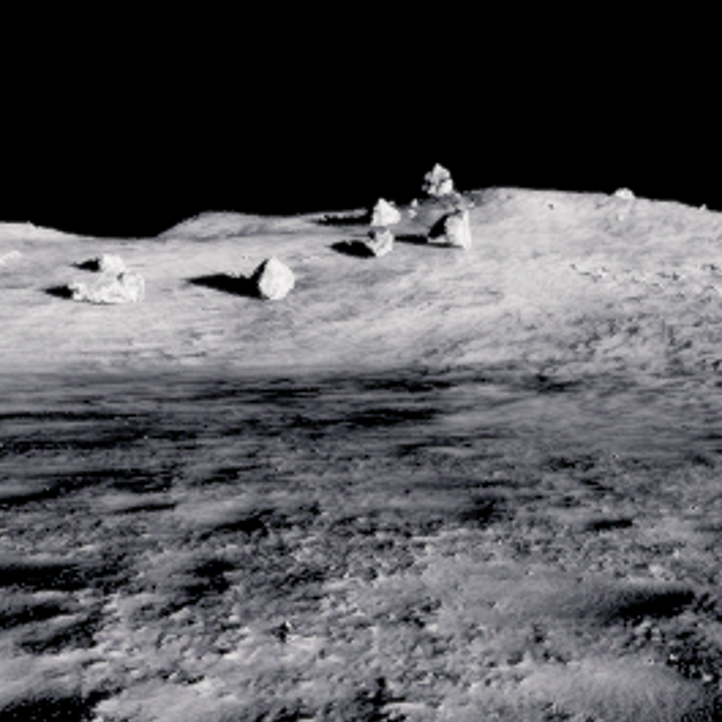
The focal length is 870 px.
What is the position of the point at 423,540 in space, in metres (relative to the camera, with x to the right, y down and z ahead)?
(0.47, 1.44, 6.85)

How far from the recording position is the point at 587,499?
911 centimetres

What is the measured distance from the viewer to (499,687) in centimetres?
409

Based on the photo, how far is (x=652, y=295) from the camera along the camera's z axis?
178 ft

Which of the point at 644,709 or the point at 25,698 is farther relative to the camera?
the point at 644,709

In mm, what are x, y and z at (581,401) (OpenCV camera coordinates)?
(5325, 1134, 22361)

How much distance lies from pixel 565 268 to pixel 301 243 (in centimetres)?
1735

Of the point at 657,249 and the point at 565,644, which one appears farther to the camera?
the point at 657,249

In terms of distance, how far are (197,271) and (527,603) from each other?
4917 centimetres

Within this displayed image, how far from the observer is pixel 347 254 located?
5809 centimetres

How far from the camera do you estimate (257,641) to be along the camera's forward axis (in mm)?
4404

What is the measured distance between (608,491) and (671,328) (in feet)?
116

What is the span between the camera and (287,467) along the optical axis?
10.2 m

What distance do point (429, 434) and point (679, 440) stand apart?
419 centimetres

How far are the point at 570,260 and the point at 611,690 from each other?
5935cm

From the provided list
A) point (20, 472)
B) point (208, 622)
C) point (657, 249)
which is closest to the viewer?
point (208, 622)

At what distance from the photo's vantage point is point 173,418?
15306mm

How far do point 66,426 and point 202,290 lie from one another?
3547 cm

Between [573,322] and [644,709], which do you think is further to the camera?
[573,322]

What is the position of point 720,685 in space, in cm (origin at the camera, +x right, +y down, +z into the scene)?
(175, 162, 437)

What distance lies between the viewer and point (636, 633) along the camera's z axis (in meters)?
5.03

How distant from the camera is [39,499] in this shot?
751 centimetres

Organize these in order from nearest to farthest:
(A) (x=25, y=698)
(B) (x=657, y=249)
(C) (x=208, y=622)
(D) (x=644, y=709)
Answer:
1. (A) (x=25, y=698)
2. (D) (x=644, y=709)
3. (C) (x=208, y=622)
4. (B) (x=657, y=249)
